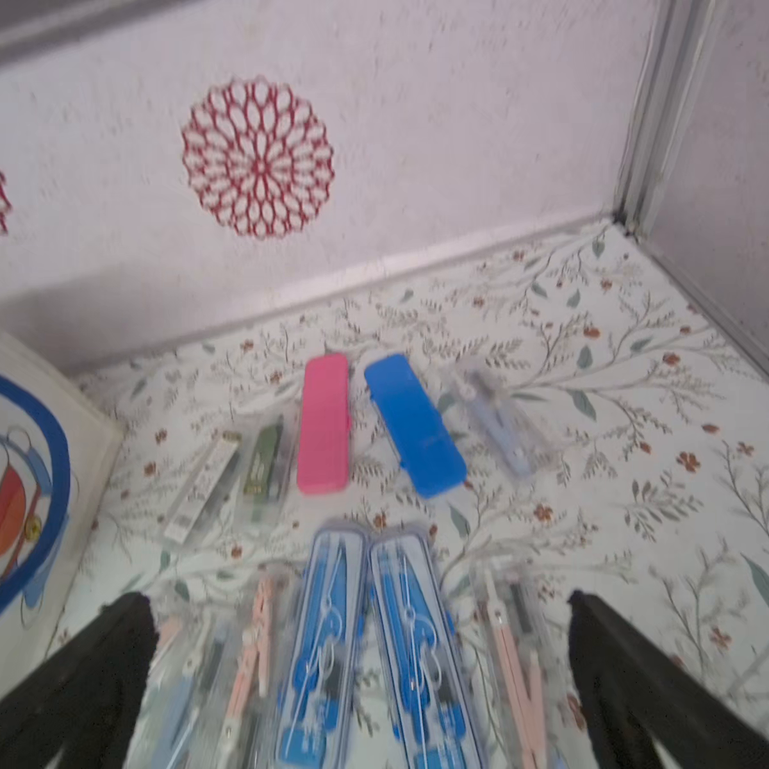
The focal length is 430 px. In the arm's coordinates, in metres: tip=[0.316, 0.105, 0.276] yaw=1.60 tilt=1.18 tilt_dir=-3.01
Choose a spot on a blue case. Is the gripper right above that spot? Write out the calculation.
Blue case: pixel (432, 460)
Spot straight below the gripper: (455, 722)
Gap right in the picture ≈ 0.004 m
Gap up in the picture ≈ 0.181 m
Picture right, in the arm's axes = (cos(yaw), sin(yaw)) = (cos(1.60), sin(1.60)) = (-0.029, 1.000)
Picture up, in the arm's axes = (-sin(yaw), cos(yaw)) = (-1.000, -0.029)
Move = gap right × picture right + gap up × picture up = 0.004 × (-0.029, 1.000) + 0.181 × (-1.000, -0.029) = (-0.181, -0.001) m
Target = tip + move = (0.316, 0.105) + (-0.181, -0.001) = (0.135, 0.104) m
Length of the move = √((-0.181)² + (-0.001)²) = 0.181 m
Lined up (within 0.02 m)? 0.181 ≥ 0.02, so no
